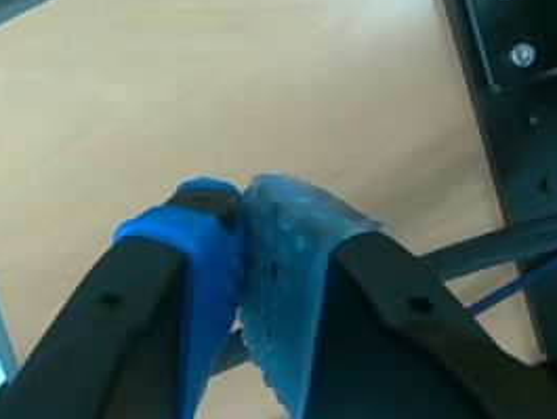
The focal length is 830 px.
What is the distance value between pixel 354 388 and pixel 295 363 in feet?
0.053

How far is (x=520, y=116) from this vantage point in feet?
1.263

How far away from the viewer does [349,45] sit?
0.377 meters

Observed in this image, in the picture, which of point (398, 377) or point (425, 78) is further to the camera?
point (425, 78)

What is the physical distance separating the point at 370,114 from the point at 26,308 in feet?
0.597

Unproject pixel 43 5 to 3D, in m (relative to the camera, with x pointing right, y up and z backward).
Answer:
(-0.105, 0.091, -0.357)

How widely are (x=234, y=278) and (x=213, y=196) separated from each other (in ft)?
0.043

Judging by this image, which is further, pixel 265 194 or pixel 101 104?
pixel 101 104

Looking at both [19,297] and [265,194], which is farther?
[19,297]

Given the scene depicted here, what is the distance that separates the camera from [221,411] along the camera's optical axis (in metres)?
0.394

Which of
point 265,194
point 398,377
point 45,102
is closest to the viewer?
point 398,377

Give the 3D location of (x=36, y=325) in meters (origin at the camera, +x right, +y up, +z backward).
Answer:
(-0.113, -0.054, -0.377)

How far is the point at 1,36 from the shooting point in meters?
0.356

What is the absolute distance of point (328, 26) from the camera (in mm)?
375

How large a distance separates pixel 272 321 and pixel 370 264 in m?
0.026

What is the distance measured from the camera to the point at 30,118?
36.3cm

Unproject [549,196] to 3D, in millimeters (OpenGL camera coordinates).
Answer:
(121, 6, -393)

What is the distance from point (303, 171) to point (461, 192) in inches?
2.89

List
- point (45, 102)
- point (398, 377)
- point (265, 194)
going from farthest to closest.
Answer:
point (45, 102) → point (265, 194) → point (398, 377)

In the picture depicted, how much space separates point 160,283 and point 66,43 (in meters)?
0.290

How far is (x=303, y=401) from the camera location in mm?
115

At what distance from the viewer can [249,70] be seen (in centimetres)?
37.3

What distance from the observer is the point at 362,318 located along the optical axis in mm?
95
